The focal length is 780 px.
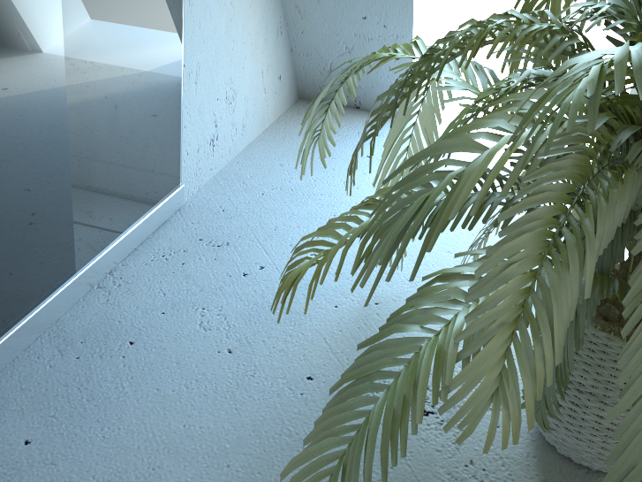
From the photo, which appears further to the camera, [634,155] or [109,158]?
[109,158]

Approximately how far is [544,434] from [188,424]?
60cm

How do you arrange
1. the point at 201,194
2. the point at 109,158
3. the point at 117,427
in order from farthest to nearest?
1. the point at 201,194
2. the point at 109,158
3. the point at 117,427

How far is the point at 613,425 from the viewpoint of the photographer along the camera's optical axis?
1.21 metres

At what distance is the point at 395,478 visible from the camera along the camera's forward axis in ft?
4.08

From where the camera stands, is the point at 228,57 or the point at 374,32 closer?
the point at 228,57

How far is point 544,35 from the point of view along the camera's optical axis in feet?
3.41

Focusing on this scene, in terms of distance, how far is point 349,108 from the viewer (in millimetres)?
2827

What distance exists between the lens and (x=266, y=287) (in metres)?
1.70

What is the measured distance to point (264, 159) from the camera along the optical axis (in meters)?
2.33

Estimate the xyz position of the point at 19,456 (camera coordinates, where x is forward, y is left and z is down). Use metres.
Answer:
(1.20, 0.46, 0.33)

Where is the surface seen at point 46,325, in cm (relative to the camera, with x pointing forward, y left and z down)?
(148, 52, 16)

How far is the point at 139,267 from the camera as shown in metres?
1.72

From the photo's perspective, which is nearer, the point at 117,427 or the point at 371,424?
the point at 371,424

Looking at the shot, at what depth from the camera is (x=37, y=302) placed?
144cm

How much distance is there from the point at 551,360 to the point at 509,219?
0.90ft

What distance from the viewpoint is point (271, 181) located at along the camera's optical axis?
219 centimetres

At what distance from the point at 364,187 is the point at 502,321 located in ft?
4.57

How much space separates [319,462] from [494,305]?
271 mm

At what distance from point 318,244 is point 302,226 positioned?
83 cm

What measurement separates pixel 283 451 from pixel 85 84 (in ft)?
2.46

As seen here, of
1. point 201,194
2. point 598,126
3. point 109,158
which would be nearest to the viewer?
point 598,126

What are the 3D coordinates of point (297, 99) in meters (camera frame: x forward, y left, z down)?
(2.85, 0.09, -0.52)
